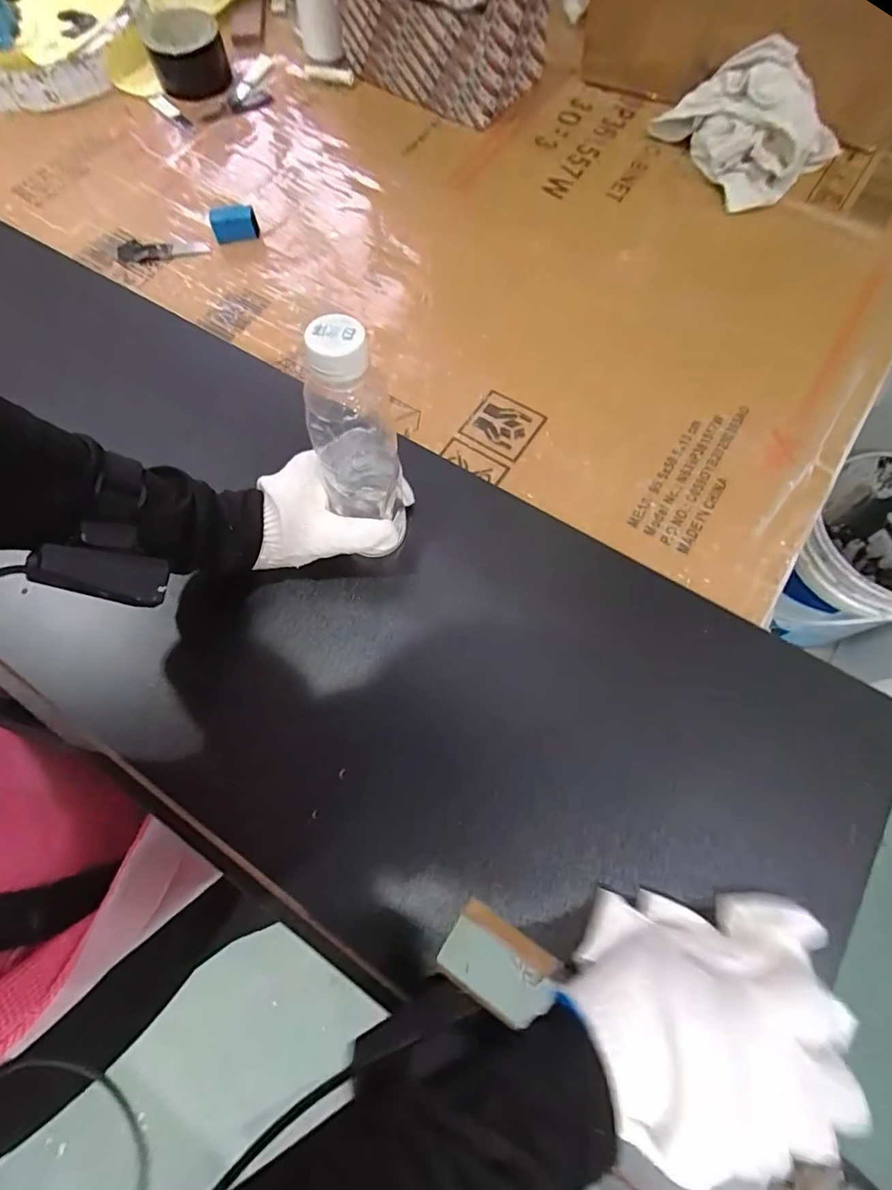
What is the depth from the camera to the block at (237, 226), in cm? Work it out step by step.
Opposite edges: (210, 227), (256, 219)
True size across the view: about 5.2 cm
Size in the image = sqrt((256 - 210)^2 + (227 - 219)^2) = 47 px
Focal length: about 500 px
Distance = focal length * true size / size in the image = 500 * 5.2 / 47 = 55.3 cm
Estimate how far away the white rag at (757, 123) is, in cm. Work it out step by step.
Opposite edges: (659, 141), (786, 38)
True size across the view: about 17.5 cm
Size in the image = sqrt((786 - 659)^2 + (141 - 38)^2) = 164 px
Distance = focal length * true size / size in the image = 500 * 17.5 / 164 = 53.4 cm
